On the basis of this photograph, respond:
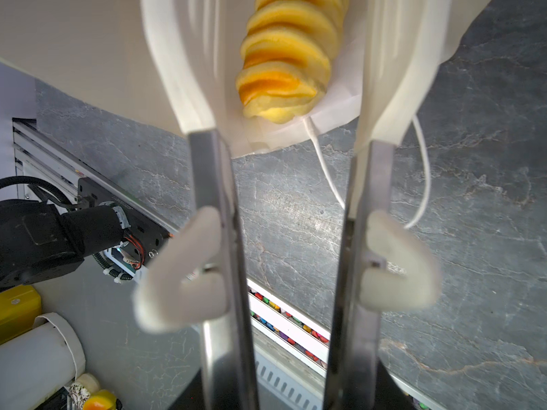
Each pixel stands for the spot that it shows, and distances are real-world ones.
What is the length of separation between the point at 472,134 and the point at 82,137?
526 mm

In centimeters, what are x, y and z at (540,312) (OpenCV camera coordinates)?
(21.5, 8.1, 17.0)

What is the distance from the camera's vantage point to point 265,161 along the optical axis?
254 mm

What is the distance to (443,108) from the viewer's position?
171 mm

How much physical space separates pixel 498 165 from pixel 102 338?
67.9cm

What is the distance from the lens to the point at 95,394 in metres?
0.516

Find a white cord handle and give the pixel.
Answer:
[427, 174]

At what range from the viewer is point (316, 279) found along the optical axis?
0.839ft

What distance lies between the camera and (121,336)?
47.1 centimetres

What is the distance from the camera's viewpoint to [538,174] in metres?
0.153

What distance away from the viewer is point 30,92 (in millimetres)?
465

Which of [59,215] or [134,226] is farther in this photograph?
[134,226]

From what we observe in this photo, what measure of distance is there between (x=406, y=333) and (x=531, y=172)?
16.8cm

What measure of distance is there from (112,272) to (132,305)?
0.211ft

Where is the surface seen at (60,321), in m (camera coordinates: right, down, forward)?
(-0.464, 0.238, 0.555)

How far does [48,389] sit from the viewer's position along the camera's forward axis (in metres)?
0.518

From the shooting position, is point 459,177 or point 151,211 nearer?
point 459,177

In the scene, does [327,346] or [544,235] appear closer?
[544,235]
